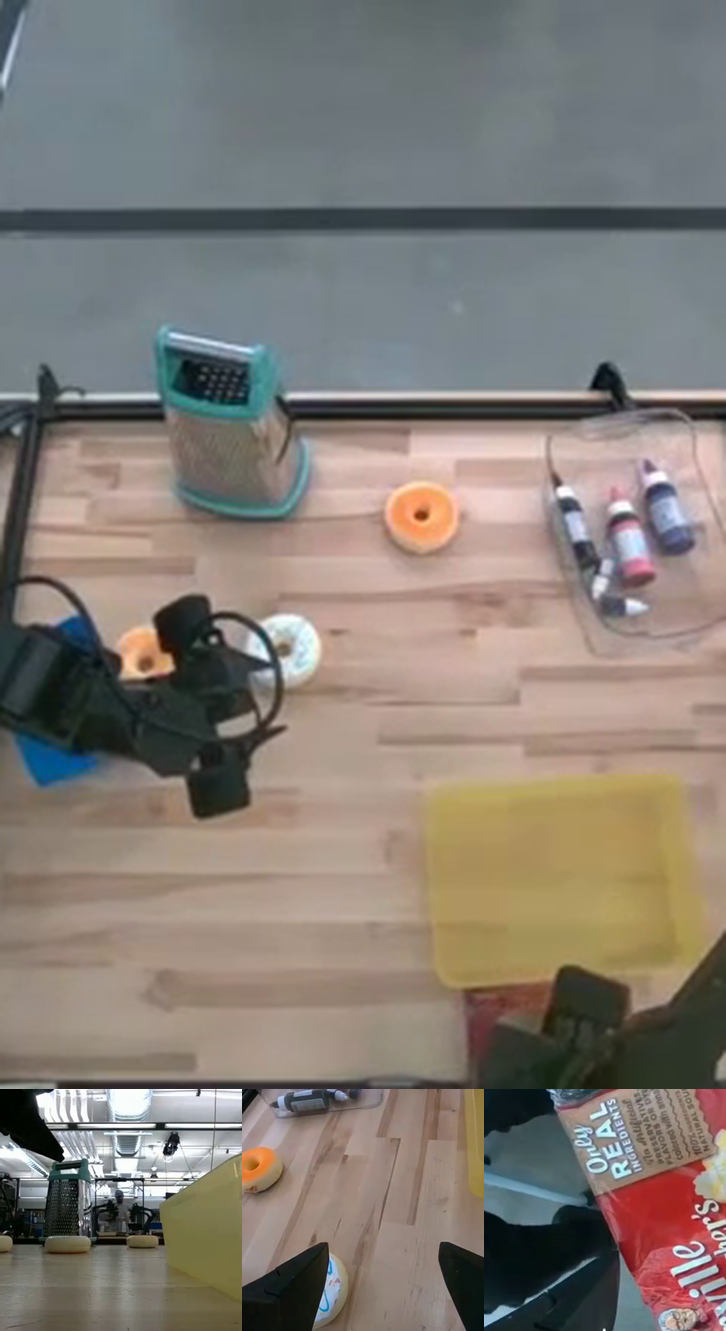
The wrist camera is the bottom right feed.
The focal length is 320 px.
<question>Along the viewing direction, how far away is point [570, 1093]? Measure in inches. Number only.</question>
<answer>4.1</answer>
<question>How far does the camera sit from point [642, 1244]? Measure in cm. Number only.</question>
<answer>10.6</answer>
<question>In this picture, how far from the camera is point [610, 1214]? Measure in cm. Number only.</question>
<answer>10.7</answer>
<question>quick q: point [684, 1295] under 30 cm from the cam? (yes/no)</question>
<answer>yes</answer>
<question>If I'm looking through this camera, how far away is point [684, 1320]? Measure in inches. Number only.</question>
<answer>4.2</answer>
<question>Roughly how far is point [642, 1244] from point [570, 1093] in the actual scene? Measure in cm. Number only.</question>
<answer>5.3</answer>
